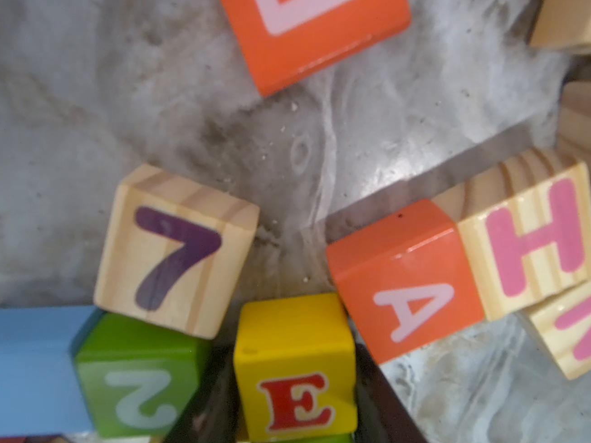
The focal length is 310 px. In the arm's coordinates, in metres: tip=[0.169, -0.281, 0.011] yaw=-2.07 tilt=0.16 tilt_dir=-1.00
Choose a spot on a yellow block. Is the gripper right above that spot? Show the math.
Yellow block: at (294, 368)
Where the gripper would land: (296, 360)
Offset right in the picture ≈ -0.002 m
Offset up in the picture ≈ 0.016 m (measured parallel to the ground, though from here the point appears below the landing spot)
Picture right, in the arm's axes = (cos(yaw), sin(yaw)) = (cos(-2.07), sin(-2.07)) = (-0.479, -0.878)
Picture up, in the arm's axes = (-sin(yaw), cos(yaw)) = (0.878, -0.479)
Move = offset right × picture right + offset up × picture up = -0.002 × (-0.479, -0.878) + 0.016 × (0.878, -0.479) = (0.015, -0.006) m
New position = tip + move = (0.169, -0.281) + (0.015, -0.006) = (0.184, -0.287) m
Length of the move = √(0.015² + (-0.006)²) = 0.016 m
Lined up (within 0.02 m)? 0.016 < 0.02, so yes
